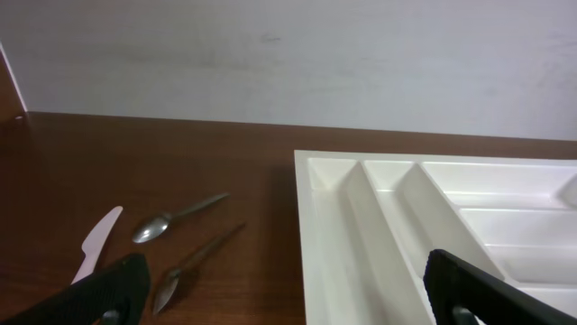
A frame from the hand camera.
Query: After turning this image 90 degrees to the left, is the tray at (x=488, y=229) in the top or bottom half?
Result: top
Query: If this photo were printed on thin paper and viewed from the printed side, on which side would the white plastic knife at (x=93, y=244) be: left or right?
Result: left
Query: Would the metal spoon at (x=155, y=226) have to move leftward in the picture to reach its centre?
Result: no
